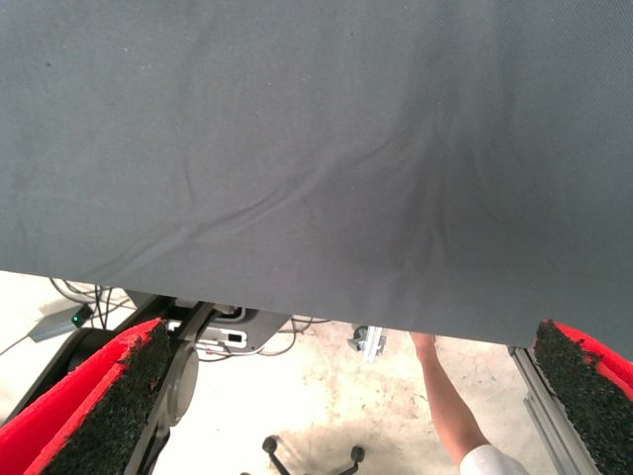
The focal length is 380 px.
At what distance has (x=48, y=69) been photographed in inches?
8.31

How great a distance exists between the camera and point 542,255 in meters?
0.259

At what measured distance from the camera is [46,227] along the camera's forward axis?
0.852 ft

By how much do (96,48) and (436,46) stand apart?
18.4cm

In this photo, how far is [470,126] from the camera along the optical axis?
0.220 meters

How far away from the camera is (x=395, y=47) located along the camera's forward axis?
0.202 meters

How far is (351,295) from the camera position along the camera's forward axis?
0.920 ft

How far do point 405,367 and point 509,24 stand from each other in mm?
1555

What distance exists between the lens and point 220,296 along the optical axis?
0.932ft

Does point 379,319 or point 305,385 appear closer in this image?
point 379,319

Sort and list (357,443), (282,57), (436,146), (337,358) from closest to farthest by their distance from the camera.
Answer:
(282,57) → (436,146) → (337,358) → (357,443)

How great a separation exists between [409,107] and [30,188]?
0.807ft

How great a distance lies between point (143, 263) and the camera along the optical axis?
0.272 metres

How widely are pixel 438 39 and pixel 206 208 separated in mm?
169

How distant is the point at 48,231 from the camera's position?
0.261 metres

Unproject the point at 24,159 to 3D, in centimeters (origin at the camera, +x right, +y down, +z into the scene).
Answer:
(-18.6, -5.3, 23.7)

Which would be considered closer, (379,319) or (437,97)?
(437,97)

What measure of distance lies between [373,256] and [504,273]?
94mm

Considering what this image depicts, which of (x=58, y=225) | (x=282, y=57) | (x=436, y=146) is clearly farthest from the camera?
(x=58, y=225)

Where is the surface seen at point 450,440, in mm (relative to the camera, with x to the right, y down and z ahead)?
(307, 461, 889)

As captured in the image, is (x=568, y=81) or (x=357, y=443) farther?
(x=357, y=443)

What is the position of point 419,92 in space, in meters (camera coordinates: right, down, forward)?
(0.056, -0.085, 0.212)

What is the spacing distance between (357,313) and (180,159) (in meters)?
0.164
